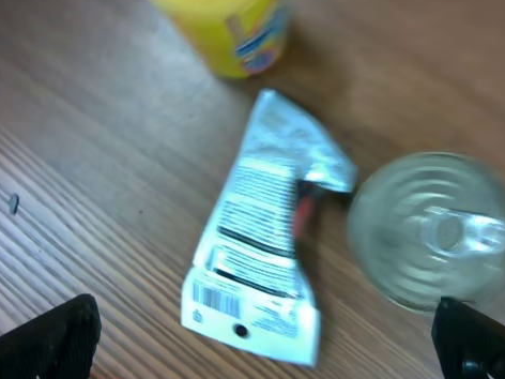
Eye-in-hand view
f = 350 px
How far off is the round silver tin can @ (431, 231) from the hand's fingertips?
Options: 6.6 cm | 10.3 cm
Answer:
10.3 cm
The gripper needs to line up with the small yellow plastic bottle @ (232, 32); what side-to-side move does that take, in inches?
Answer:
0.6 in left
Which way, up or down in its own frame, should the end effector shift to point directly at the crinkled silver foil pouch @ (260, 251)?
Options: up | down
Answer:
down
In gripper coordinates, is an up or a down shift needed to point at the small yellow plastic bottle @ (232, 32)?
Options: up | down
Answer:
up
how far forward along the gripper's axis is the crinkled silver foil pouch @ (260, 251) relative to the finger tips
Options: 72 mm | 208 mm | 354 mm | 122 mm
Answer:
72 mm
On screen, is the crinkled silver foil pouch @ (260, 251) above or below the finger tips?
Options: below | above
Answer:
above
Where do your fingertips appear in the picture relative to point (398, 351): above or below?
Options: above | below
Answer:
above
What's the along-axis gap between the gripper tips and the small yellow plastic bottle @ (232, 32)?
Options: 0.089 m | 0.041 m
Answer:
0.089 m
